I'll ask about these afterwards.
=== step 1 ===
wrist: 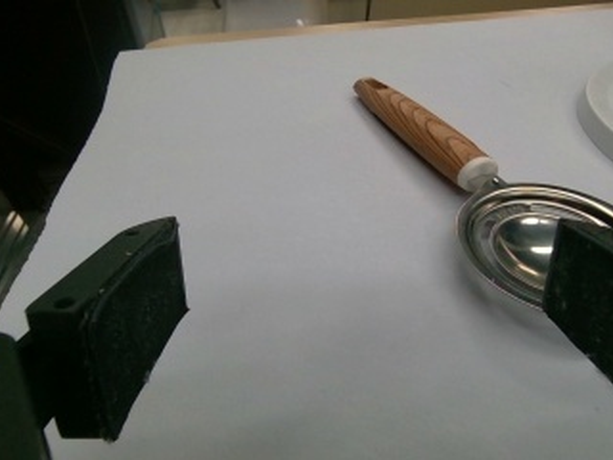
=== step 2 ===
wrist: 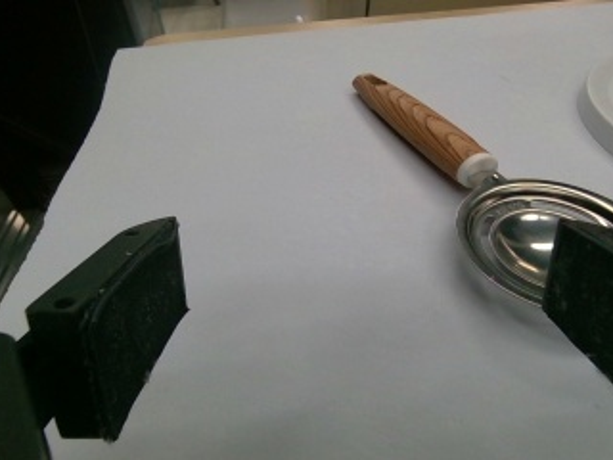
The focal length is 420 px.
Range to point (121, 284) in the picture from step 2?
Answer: Roughly 0.072 m.
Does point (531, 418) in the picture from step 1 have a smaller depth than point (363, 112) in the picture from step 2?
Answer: Yes.
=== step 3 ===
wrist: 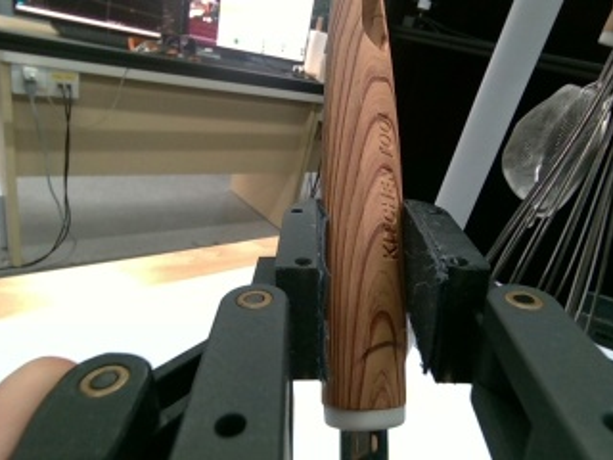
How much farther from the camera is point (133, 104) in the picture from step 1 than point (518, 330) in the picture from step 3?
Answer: 0.221 m.
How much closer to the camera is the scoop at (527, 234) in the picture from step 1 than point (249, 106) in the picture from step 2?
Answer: 0.111 m.
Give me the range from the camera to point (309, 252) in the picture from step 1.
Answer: Roughly 0.175 m.
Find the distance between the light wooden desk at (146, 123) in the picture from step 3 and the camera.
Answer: Roughly 1.491 m.
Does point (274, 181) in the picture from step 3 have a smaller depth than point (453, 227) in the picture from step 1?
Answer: No.
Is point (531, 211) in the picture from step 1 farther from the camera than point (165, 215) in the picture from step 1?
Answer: No.
